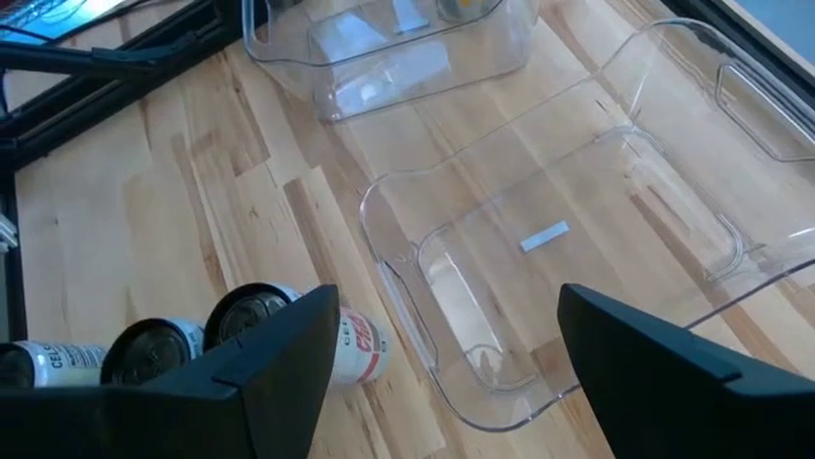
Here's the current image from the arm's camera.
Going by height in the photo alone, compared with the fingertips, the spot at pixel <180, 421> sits lower.
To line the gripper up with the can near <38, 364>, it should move 0.22 m left and 0.10 m down.
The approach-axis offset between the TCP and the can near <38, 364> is 0.09 m.
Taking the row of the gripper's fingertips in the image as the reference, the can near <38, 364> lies below it.
